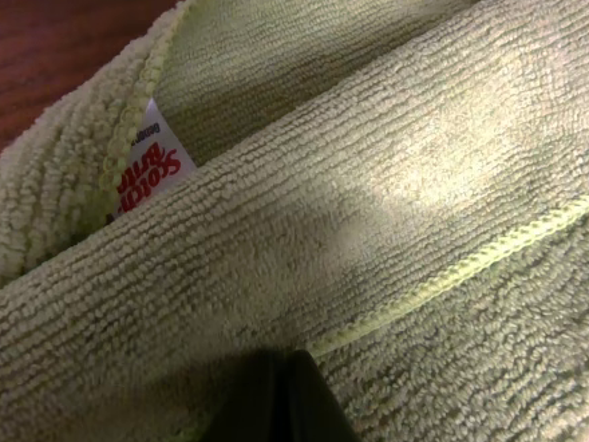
Q1. Which of the two, the surface at <159, 277> or the surface at <521, 176>, is further from the camera?
A1. The surface at <521, 176>, it's more distant.

Q2. Checking: how far is the surface at <39, 279> from my camera right now in millimeters?
A2. About 72 mm from the camera.

Q3. What's the z-distance of the surface at <257, 318> from the camera in millimeters?
A3. Depth: 85 mm.

Q4. I want to know how far the surface at <364, 31> is from the camera. In millimeters, please.
A4. It's about 114 mm away.

Q5. Not the pixel distance, the real one: how far is the surface at <39, 279> from the surface at <521, 176> in millimeters?
A5. About 102 mm, straight-line.

Q6. How far is it from the surface at <257, 318> over to the surface at <159, 277> in millimeters?
A6. About 21 mm.

Q7. What's the z-distance of the surface at <388, 196> from the camera in millimeters?
A7. I'd estimate 92 mm.

